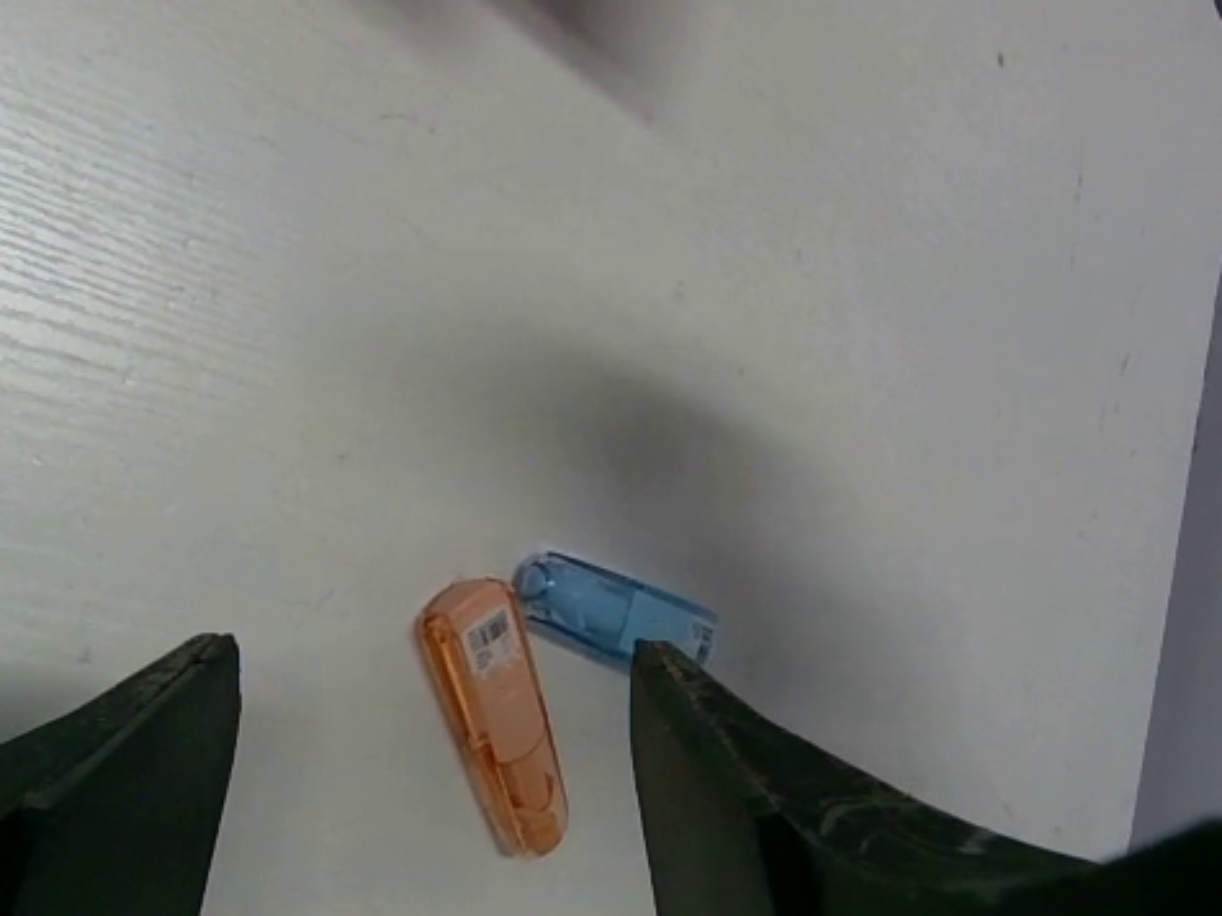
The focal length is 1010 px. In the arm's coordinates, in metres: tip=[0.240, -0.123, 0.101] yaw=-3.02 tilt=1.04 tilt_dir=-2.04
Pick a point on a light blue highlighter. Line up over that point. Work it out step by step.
Light blue highlighter: pixel (598, 608)
Spot straight below the gripper: (155, 599)
Error right in the picture ≈ 0.128 m
Error up in the picture ≈ -0.013 m
Picture right, in the arm's axes = (cos(yaw), sin(yaw)) = (cos(-3.02), sin(-3.02)) = (-0.993, -0.121)
Picture up, in the arm's axes = (-sin(yaw), cos(yaw)) = (0.121, -0.993)
Move = error right · picture right + error up · picture up = 0.128 · (-0.993, -0.121) + (-0.013) · (0.121, -0.993) = (-0.129, -0.003) m
New position = tip + move = (0.240, -0.123) + (-0.129, -0.003) = (0.111, -0.126) m
Length of the move = √((-0.129)² + (-0.003)²) = 0.129 m
Already lined up (within 0.02 m)? 0.129 ≥ 0.02, so no
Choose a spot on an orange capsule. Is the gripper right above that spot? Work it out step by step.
Orange capsule: pixel (472, 629)
Spot straight below the gripper: (155, 599)
Error right in the picture ≈ 0.079 m
Error up in the picture ≈ -0.014 m
Picture right, in the arm's axes = (cos(yaw), sin(yaw)) = (cos(-3.02), sin(-3.02)) = (-0.993, -0.121)
Picture up, in the arm's axes = (-sin(yaw), cos(yaw)) = (0.121, -0.993)
Move = error right · picture right + error up · picture up = 0.079 · (-0.993, -0.121) + (-0.014) · (0.121, -0.993) = (-0.080, 0.004) m
New position = tip + move = (0.240, -0.123) + (-0.080, 0.004) = (0.160, -0.119) m
Length of the move = √((-0.080)² + 0.004²) = 0.080 m
Lined up (within 0.02 m)? 0.080 ≥ 0.02, so no
